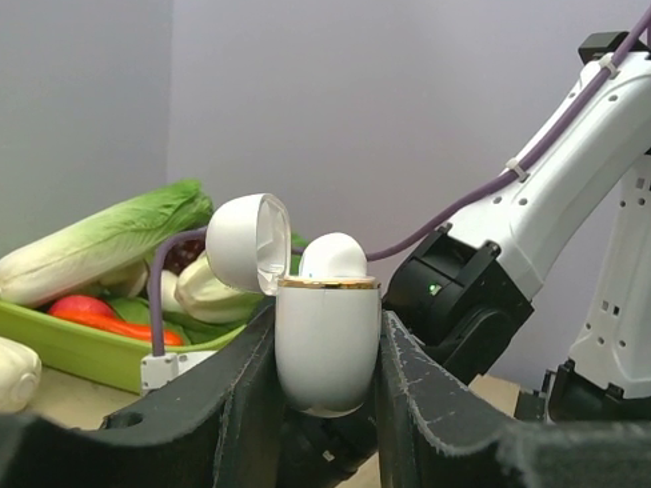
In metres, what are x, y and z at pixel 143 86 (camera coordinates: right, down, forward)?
(-0.311, -0.271, 0.906)

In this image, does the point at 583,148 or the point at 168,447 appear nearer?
the point at 168,447

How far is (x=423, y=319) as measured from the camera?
12.31 inches

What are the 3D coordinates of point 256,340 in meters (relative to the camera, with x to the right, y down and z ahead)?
(-0.015, 0.021, 0.116)

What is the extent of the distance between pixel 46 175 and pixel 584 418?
0.762 m

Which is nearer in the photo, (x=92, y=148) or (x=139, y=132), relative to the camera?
(x=92, y=148)

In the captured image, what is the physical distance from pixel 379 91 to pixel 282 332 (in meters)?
0.725

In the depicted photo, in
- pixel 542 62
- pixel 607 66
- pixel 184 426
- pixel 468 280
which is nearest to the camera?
pixel 184 426

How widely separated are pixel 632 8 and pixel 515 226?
49.8 centimetres

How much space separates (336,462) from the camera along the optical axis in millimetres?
315

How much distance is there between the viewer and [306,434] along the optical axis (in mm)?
315

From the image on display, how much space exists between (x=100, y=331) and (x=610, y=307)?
1.645ft

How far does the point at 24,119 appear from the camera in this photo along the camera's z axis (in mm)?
735

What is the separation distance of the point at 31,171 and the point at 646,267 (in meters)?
0.773

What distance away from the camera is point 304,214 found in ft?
2.898

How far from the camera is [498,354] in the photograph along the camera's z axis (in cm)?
31.0

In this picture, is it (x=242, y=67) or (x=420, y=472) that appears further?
(x=242, y=67)

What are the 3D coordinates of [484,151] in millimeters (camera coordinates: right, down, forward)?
(230, -134, 736)

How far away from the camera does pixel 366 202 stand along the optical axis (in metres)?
0.830

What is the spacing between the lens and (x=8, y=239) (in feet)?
2.462

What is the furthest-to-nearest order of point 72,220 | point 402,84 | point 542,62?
point 72,220 → point 402,84 → point 542,62

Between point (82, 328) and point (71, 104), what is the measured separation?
38.9cm

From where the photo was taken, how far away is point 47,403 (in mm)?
572
